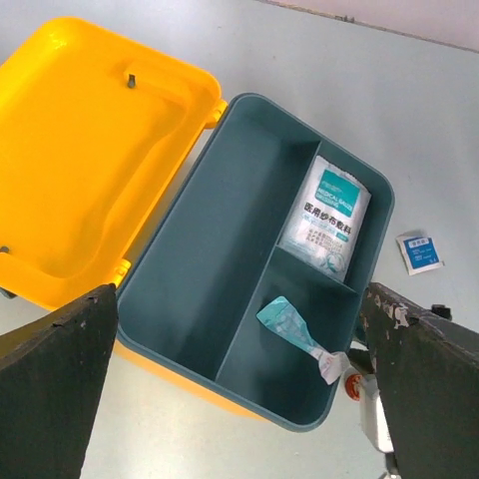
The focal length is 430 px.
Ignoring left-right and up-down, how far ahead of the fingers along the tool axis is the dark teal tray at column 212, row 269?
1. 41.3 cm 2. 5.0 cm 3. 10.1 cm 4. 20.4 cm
3
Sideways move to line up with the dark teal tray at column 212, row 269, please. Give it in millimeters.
left by 20 mm
